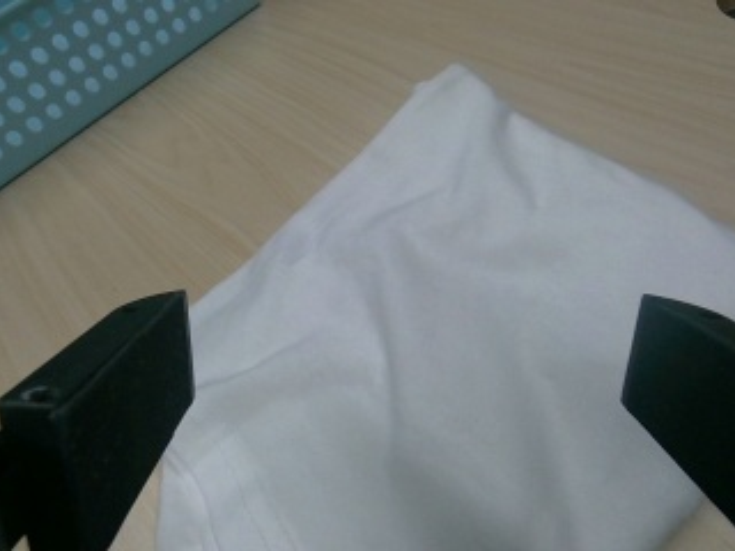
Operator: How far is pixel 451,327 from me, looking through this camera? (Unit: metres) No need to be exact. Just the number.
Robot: 0.18
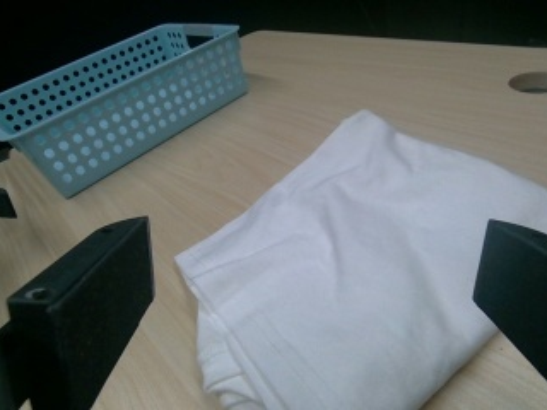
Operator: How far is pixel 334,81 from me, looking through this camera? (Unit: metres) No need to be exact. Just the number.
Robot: 0.48
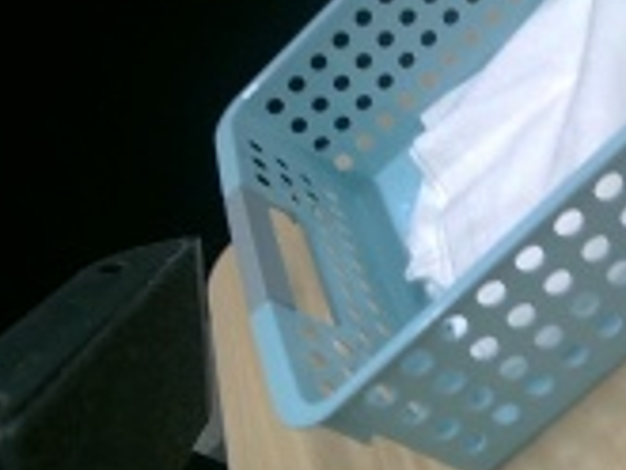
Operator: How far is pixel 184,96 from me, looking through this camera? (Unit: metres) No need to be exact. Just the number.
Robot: 1.07
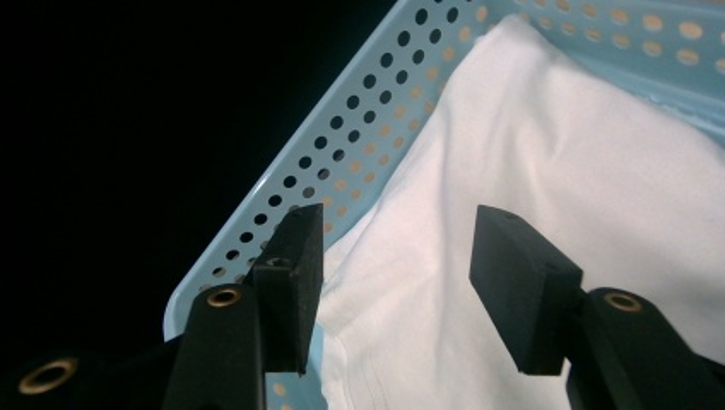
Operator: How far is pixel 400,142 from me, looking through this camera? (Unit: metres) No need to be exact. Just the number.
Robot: 0.25
